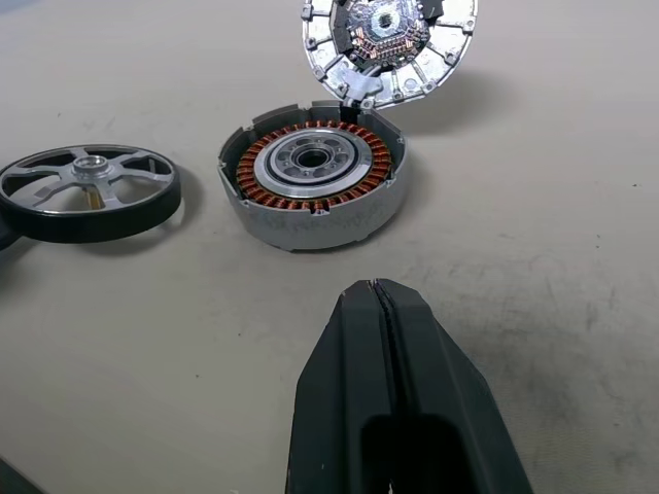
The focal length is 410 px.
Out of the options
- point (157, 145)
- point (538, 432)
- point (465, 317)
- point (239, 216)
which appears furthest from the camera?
point (157, 145)

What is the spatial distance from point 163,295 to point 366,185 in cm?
10.5

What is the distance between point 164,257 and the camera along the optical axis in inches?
7.73

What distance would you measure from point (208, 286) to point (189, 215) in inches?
2.04

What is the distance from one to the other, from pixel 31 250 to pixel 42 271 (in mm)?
19

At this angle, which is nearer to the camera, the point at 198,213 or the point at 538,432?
the point at 538,432

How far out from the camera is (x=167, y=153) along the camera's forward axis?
25.5cm

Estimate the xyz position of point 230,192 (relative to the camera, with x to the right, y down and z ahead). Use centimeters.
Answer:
(-4.4, -2.5, 19.2)

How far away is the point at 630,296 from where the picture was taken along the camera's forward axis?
16.0cm

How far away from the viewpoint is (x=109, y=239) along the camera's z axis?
7.47 inches

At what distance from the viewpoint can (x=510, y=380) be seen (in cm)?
14.2

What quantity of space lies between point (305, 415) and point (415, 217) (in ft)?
0.502

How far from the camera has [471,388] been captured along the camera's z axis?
64mm

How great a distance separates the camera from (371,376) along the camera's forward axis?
0.064 metres

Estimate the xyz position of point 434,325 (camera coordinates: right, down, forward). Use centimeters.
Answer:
(2.0, 1.4, 7.2)

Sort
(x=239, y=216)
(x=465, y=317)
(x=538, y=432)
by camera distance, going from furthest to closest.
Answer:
1. (x=239, y=216)
2. (x=465, y=317)
3. (x=538, y=432)

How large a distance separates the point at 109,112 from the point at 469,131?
25.5cm

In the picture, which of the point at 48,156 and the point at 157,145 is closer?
the point at 48,156

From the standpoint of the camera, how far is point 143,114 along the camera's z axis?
0.293 meters

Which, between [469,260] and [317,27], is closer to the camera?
[469,260]

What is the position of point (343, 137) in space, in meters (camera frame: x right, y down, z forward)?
(0.011, -0.058, 0.217)

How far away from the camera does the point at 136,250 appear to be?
0.659 feet

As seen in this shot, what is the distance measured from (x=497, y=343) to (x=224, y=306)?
4.37 inches
